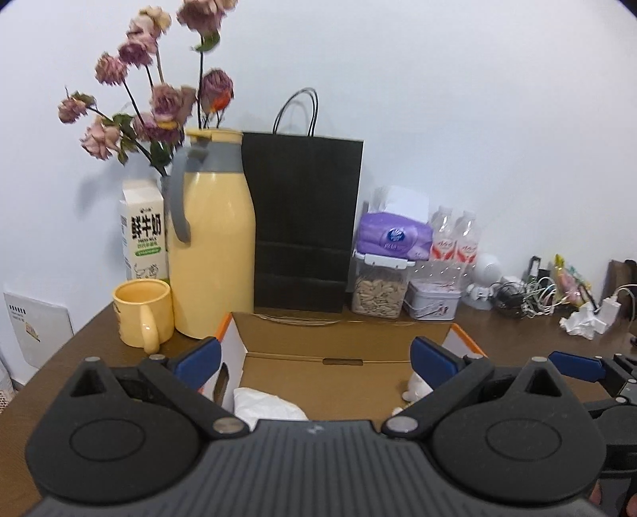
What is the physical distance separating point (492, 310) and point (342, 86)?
640 millimetres

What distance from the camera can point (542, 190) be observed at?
638 millimetres

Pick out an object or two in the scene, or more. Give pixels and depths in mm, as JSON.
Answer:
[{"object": "milk carton", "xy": [143, 235], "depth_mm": 462}, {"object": "crumpled white cloth", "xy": [267, 406], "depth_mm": 288}, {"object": "black paper bag", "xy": [307, 223], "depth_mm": 537}, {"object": "yellow thermos jug", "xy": [211, 239], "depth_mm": 389}, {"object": "yellow mug", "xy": [141, 310], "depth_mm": 354}]

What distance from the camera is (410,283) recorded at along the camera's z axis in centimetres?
60.9

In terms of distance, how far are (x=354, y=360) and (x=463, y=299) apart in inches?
16.45

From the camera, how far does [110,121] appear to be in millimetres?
369

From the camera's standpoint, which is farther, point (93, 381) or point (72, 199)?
point (72, 199)

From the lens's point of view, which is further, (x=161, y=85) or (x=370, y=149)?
(x=370, y=149)

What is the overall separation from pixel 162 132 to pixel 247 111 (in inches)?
9.22

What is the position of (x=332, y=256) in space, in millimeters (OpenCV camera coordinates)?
(29, -17, 552)

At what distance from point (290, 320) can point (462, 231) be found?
1.571 ft

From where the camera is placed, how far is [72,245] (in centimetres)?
63.1

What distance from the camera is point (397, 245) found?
1.708 ft

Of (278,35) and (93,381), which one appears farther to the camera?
(278,35)

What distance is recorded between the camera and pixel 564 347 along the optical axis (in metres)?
0.467

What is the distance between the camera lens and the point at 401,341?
41.5 centimetres

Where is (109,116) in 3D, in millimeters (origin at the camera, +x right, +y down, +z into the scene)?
(-517, -374, 538)

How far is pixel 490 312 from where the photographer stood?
0.635 metres
